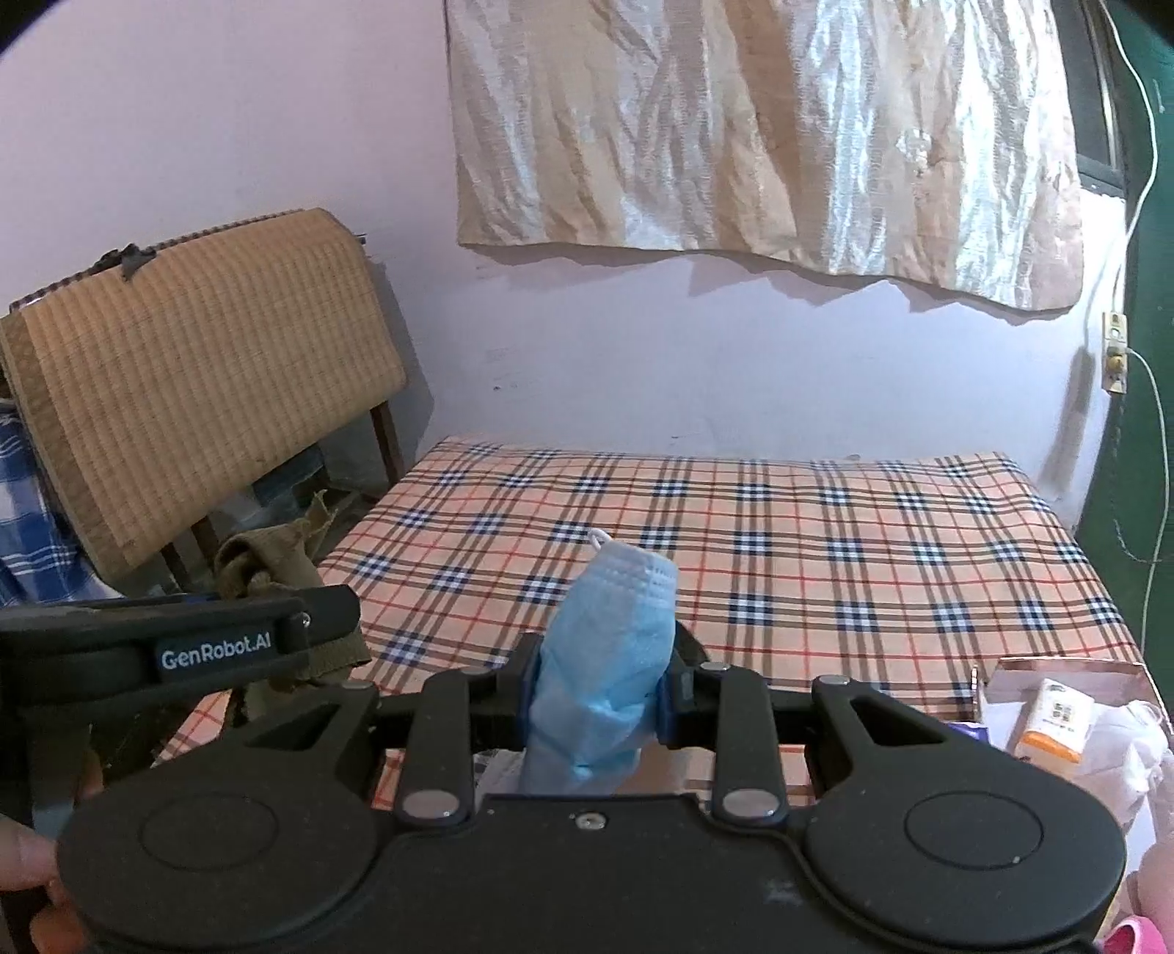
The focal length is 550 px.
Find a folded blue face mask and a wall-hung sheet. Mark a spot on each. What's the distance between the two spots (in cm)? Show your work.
Folded blue face mask: at (606, 654), depth ≈ 10.1 cm
Wall-hung sheet: at (771, 140), depth ≈ 76.3 cm
Gap in the image plane ≈ 76.3 cm
Depth gap = 76.3 - 10.1 = 66.2 cm
Total distance = √(gap in the image plane² + depth gap²) = √(76.3² + 66.2²) = 101.0 cm
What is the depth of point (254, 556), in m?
0.178
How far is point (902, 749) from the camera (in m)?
0.061
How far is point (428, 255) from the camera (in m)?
1.098
